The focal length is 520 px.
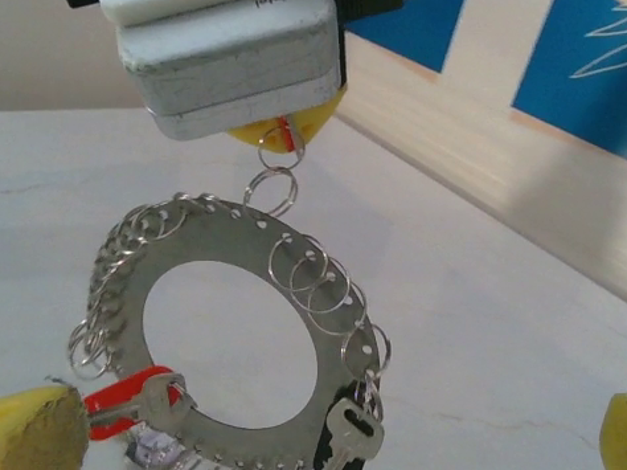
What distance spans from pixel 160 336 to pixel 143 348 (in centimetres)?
12.6

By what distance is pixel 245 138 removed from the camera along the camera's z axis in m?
0.20

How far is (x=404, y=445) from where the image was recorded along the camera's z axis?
33.4cm

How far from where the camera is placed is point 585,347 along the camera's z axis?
0.46 m

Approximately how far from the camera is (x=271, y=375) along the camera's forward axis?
0.36m

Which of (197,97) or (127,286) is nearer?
(197,97)

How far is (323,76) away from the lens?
0.354 ft

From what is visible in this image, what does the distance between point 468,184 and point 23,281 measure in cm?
55.6

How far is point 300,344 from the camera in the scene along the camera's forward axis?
1.298 feet

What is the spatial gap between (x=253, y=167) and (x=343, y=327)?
1.542 ft

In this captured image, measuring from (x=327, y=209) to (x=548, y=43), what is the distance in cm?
33.2

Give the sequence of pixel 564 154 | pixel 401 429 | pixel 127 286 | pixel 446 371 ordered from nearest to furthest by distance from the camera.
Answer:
1. pixel 127 286
2. pixel 401 429
3. pixel 446 371
4. pixel 564 154

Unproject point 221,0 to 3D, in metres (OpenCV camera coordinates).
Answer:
(-0.017, -0.043, 0.094)

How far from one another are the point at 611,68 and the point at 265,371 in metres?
0.49

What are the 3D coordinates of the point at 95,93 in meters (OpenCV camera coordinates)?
(-0.309, -0.201, 0.747)

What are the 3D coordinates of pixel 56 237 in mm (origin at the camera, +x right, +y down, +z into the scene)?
(-218, 2, 448)

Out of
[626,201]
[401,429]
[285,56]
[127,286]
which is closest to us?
[285,56]

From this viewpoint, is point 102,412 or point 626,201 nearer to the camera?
point 102,412

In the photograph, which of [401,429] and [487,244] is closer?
[401,429]

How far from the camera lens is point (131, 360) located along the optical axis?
25.4cm

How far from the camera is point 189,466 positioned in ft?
0.96

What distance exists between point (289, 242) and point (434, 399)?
0.23m

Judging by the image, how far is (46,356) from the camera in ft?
1.12
